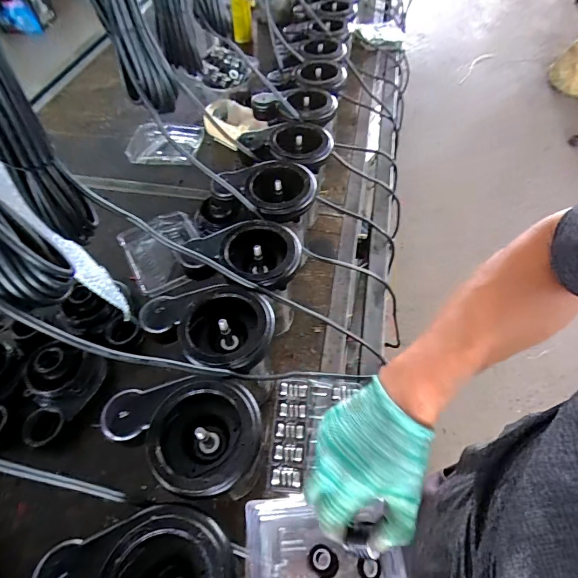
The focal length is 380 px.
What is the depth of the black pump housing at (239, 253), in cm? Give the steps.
Edges: (185, 244), (301, 259)
Real size ≈ 17.1 cm
Size in pixels = √((301 - 185)² + (259 - 244)²) = 117 px
Distance = focal length × real size / size in pixels = 380 × 17.1 / 117 = 55.5 cm
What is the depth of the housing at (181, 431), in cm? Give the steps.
Edges: (100, 430), (263, 430)
Real size ≈ 17.5 cm
Size in pixels = 263 - 100 = 163 px
Distance = focal length × real size / size in pixels = 380 × 17.5 / 163 = 40.8 cm
